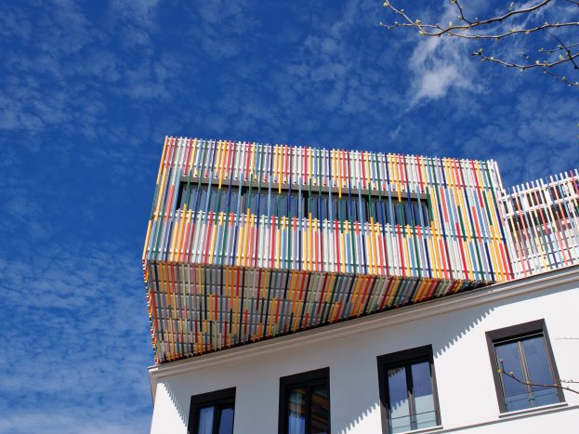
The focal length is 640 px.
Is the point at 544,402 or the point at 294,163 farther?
the point at 294,163

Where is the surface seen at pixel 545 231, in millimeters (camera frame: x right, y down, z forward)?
(6612, 384, 16286)

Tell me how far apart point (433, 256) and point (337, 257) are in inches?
99.0

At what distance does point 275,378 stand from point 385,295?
392 centimetres

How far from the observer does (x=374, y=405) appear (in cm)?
1588

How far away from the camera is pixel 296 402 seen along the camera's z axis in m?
17.3

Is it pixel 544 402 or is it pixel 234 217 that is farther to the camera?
pixel 234 217

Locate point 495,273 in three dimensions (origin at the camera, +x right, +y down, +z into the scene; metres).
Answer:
(5.28, 1.45, 16.14)

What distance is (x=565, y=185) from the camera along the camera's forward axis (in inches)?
655

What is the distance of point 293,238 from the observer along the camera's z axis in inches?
654

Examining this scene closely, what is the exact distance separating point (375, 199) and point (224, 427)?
7.66 m

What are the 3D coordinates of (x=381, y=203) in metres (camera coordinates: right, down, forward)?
(2.57, -0.36, 17.69)

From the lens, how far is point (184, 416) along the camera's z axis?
18.2 meters

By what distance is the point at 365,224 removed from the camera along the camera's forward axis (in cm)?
1711

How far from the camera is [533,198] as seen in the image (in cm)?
1718

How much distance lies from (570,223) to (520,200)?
1678 mm

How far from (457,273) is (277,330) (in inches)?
209

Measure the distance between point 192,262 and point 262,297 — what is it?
7.08 ft

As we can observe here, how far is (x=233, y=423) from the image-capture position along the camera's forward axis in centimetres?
1744

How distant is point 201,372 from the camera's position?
61.9 ft
